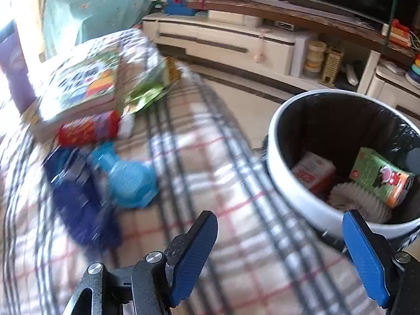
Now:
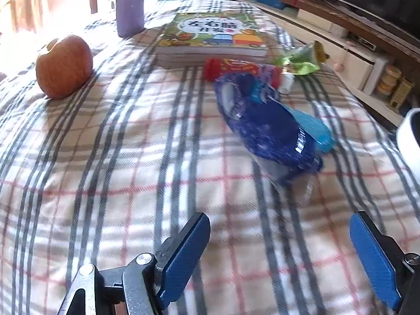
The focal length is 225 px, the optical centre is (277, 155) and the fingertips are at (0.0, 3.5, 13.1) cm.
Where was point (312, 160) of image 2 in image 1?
[97, 238]
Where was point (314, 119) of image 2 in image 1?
[143, 164]
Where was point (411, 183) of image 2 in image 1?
[272, 214]
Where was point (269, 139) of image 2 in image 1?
[67, 221]
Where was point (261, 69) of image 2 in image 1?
[95, 124]
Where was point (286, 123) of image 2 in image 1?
[76, 201]
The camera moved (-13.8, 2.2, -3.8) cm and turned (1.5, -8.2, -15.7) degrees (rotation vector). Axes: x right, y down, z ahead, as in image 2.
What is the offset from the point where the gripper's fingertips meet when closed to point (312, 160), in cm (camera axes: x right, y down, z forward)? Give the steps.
Match in image 1: (97, 238)
Lens distortion: too large to triangulate
Estimated depth ≈ 15.4 cm
Right of the camera = (x − centre x) × depth ÷ focal length = (312 − 277) × 15.4 ÷ 225 = 2.4 cm
Down from the camera = (y − centre y) × depth ÷ focal length = (160 − 155) × 15.4 ÷ 225 = 0.3 cm
From the fingertips = (right, down, depth) − fingertips = (2.4, 0.3, 15.4) − (0.0, 3.5, 13.1) = (2.4, -3.2, 2.3) cm
Would the fingertips close on that exact spot? no
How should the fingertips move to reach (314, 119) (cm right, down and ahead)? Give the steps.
Match in image 1: (143, 164)
Lens distortion: too large to triangulate
Estimated depth ≈ 22.9 cm
Right of the camera ≈ 3.9 cm
Down from the camera ≈ -3.8 cm
From the fingertips = (right, down, depth) − fingertips = (3.9, -3.8, 22.9) − (0.0, 3.5, 13.1) = (3.9, -7.3, 9.8) cm
Would the fingertips close on that exact spot? no
